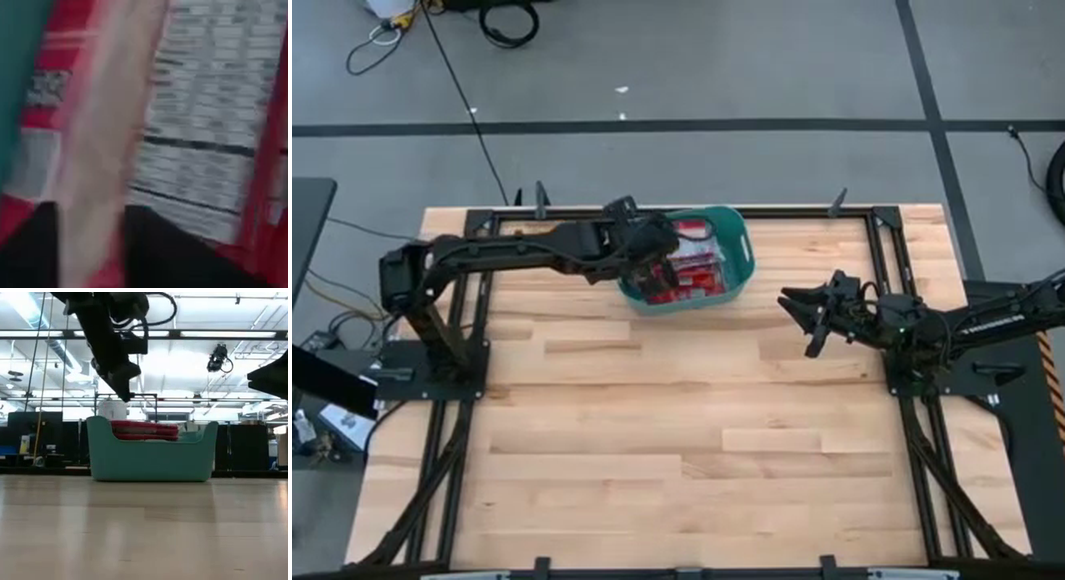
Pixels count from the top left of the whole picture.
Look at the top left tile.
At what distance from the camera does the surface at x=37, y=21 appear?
0.206 m
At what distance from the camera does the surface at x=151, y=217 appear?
0.098 m
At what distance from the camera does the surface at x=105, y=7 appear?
0.197 m
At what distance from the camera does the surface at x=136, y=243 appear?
0.089 m
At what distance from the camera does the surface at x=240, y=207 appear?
0.164 m
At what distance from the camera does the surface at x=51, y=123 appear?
0.197 m
